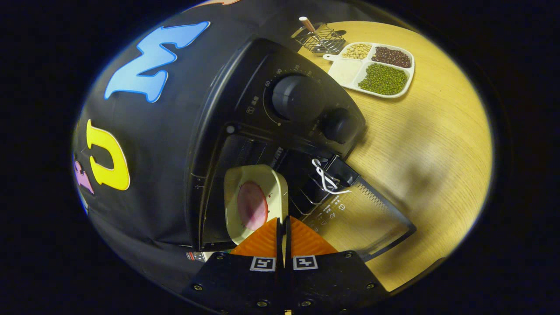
Q1. How far into the scene is the black electric oven at (245, 100), counting from the camera, in metres?
A1. 0.076

Q2. What's farther from the viewpoint: the spot at pixel (367, 216) or the spot at pixel (298, 246)?
A2. spot at pixel (367, 216)

Q3. How far do you reckon the spot at pixel (367, 216) is from the black electric oven at (245, 100), in metres?
A3. 0.187

Q4. Find the distance between the spot at pixel (242, 94) and the camera. [metres]
A4. 0.072

Q5. Say whether the spot at pixel (293, 75) sits closer to the lens than the spot at pixel (365, 113) does.
A5. Yes.

Q6. whether the spot at pixel (313, 116) is farther from the viewer than the spot at pixel (170, 122)
A6. No.

